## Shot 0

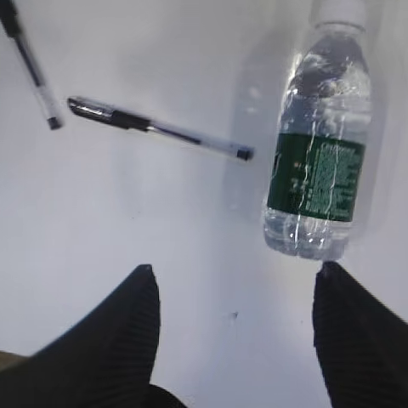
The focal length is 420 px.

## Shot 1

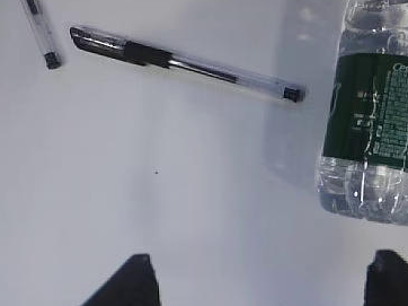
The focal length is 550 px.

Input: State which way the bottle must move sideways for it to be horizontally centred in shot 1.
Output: Left.
